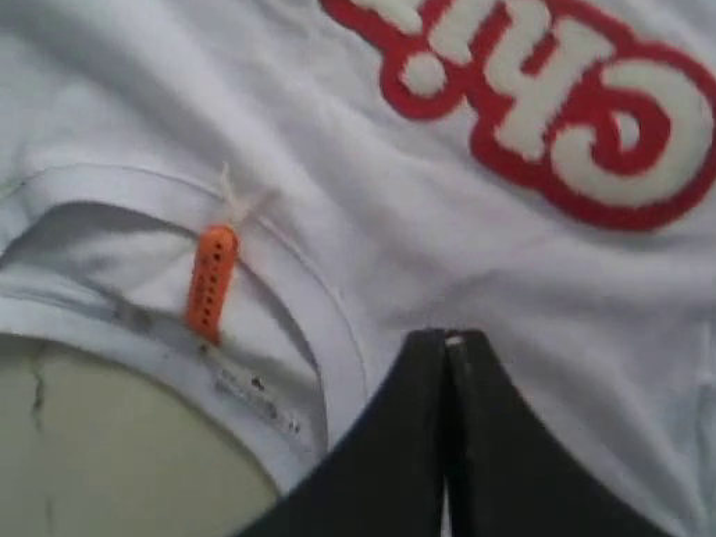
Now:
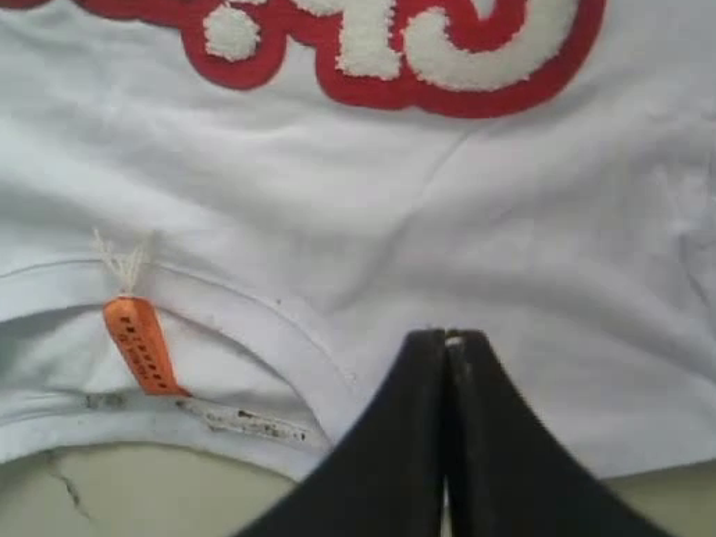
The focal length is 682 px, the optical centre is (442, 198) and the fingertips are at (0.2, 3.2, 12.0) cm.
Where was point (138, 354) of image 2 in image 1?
[205, 282]
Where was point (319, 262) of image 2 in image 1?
[395, 276]
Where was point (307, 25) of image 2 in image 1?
[485, 96]
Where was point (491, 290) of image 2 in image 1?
[532, 364]
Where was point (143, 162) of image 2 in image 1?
[295, 132]
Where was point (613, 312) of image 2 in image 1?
[625, 428]
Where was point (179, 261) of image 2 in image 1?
[278, 224]
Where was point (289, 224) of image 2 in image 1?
[388, 235]
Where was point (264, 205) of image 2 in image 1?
[376, 210]
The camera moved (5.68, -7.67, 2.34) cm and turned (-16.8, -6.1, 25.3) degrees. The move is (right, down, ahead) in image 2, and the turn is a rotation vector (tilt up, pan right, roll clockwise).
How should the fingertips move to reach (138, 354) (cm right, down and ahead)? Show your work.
Match in image 1: (205, 282)
Lens distortion: small
Corrected for the turn = (205, 282) rotated by (16.8, 6.1, -25.3) degrees = (297, 162)
Shift in y = 162 - 354 = -192 px
Pixels from centre = 162 - 198 = -36 px
Depth = (focal length · move down - pixels from centre · move ahead) / shift = (682 · (-7.67) - (-36) · 2.34) / (-192) = (-5230.94 - (-84.24)) / (-192) = -5146.7 / (-192) = 26.8 cm
Right of the camera ≈ -11.8 cm
Down from the camera ≈ 6.0 cm
Offset = (right, down, depth) - fingertips = (-11.8, 6.0, 26.8) - (0.2, 3.2, 12.0) = (-12.0, 2.8, 14.8) cm
Between the fingers? no
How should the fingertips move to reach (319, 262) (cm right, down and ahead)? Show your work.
Match in image 1: (395, 276)
Lens distortion: small
Corrected for the turn = (395, 276) rotated by (16.8, 6.1, -25.3) degrees = (460, 78)
Shift in y = 78 - 262 = -184 px
Pixels from centre = 78 - 198 = -120 px
Depth = (focal length · move down - pixels from centre · move ahead) / shift = (682 · (-7.67) - (-120) · 2.34) / (-184) = (-5230.94 - (-280.8)) / (-184) = -4950.14 / (-184) = 26.9 cm
Right of the camera = (x - centre x) · depth / focal length = (319 - 442) · 26.9 / 682 = -4.9 cm
Down from the camera = (y - centre y) · depth / focal length = (262 - 198) · 26.9 / 682 = 2.5 cm
Offset = (right, down, depth) - fingertips = (-4.9, 2.5, 26.9) - (0.2, 3.2, 12.0) = (-5.1, -0.7, 14.9) cm
Between the fingers? no
